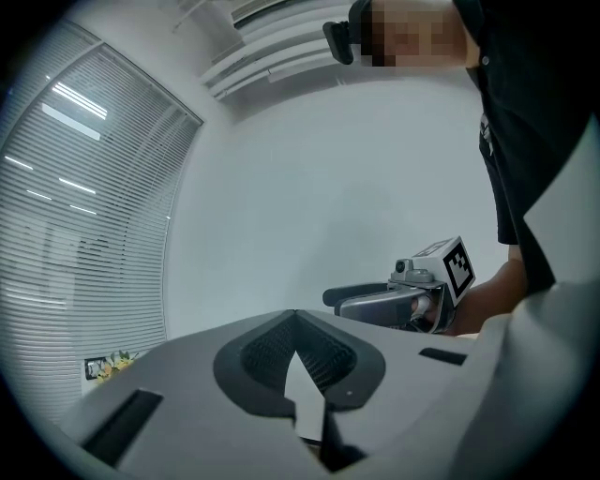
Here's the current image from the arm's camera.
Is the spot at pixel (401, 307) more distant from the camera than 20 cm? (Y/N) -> N
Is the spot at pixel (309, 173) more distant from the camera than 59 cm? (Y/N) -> Y
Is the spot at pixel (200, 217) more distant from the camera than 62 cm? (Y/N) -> Y
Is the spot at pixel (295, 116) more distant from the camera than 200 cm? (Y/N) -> N
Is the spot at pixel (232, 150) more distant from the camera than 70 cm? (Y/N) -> Y
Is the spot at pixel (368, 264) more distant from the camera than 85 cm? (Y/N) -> N
